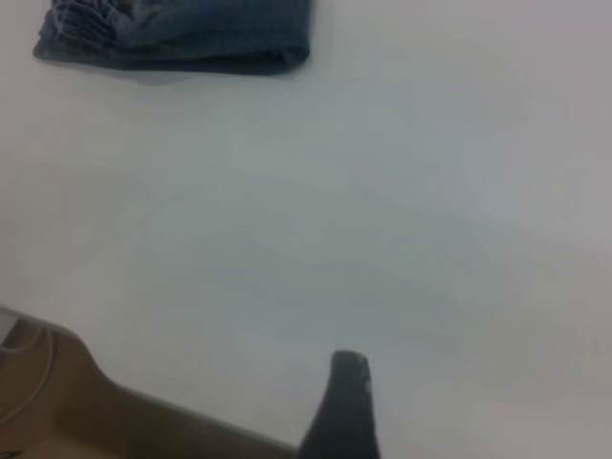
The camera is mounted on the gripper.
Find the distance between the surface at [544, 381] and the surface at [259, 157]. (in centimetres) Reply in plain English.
The distance from the surface at [544, 381] to the surface at [259, 157] is 27.5 centimetres.
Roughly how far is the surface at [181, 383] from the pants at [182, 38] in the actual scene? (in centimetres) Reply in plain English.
The surface at [181, 383] and the pants at [182, 38] sit about 30.7 centimetres from each other.
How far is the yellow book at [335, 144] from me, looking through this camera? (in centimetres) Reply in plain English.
I don't see a yellow book.
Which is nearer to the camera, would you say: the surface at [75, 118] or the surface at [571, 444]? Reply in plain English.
Of the surface at [571, 444] and the surface at [75, 118], the one nearer the lens is the surface at [571, 444].
